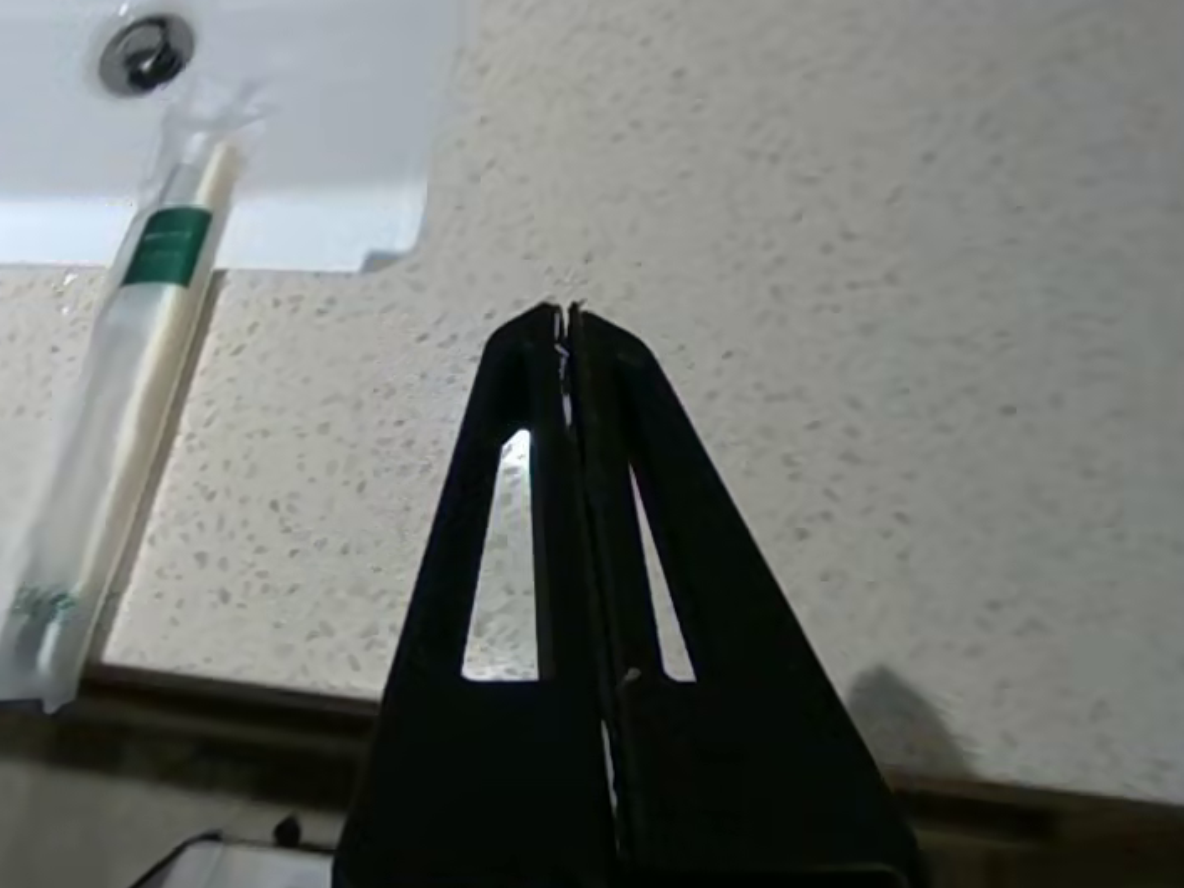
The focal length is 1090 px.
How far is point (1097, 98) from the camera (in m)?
0.309
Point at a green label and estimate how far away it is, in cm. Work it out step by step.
Pixel: (164, 260)
Edge pixels: (155, 282), (183, 207)
Apparent size = √((183 − 155)² + (282 − 207)²) = 80 px
Actual size ≈ 2.7 cm
Distance = focal length × actual size ÷ apparent size = 1090 × 2.7 ÷ 80 = 36.8 cm
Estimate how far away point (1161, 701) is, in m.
0.247
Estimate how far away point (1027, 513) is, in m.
0.270
